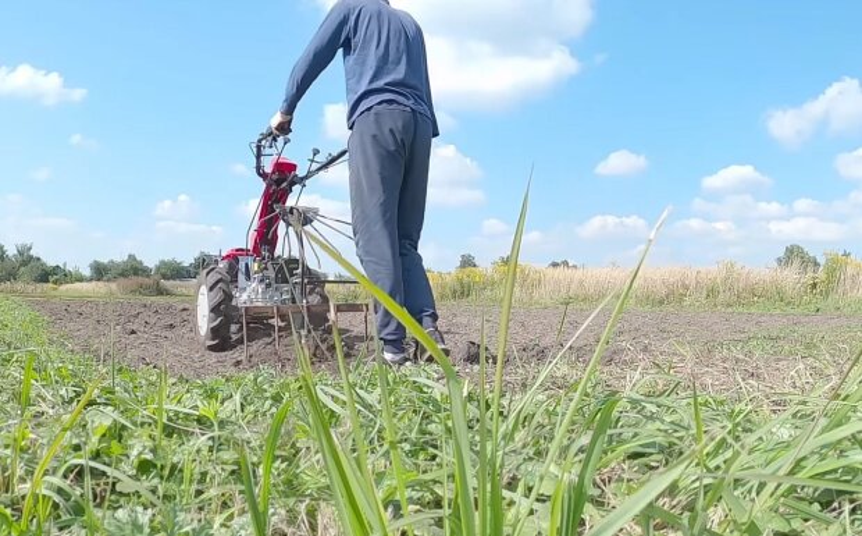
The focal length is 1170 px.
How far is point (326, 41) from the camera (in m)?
4.696
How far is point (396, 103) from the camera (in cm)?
458.9
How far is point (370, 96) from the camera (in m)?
4.608
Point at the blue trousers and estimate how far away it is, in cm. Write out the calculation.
Pixel: (392, 210)
Edges: (384, 105), (401, 347)
Size in pixels = sqrt((401 - 384)^2 + (347 - 105)^2) = 243 px
True size ≈ 95.4 cm
Depth = focal length * true size / size in pixels = 1170 * 95.4 / 243 = 459.3 cm
